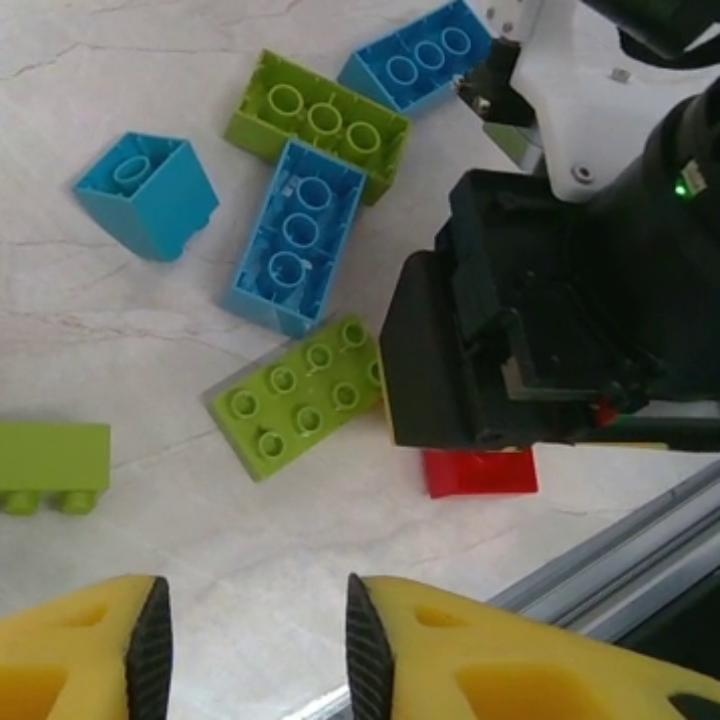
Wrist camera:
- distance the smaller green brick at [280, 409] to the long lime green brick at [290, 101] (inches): 4.5
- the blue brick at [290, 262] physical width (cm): 3.2
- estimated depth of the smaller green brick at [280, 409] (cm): 26.6
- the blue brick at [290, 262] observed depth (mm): 271
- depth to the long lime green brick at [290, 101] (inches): 11.6
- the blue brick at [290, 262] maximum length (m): 0.066
